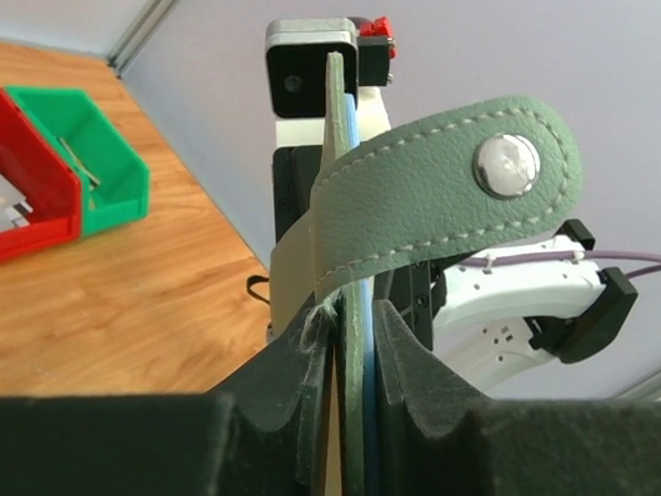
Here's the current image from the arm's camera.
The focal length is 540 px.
- lens-to-surface at 507,51 distance: 31.1 inches
- the surface at 214,179 z distance from camera: 40.2 inches
- lens-to-surface at 502,284 distance: 16.6 inches
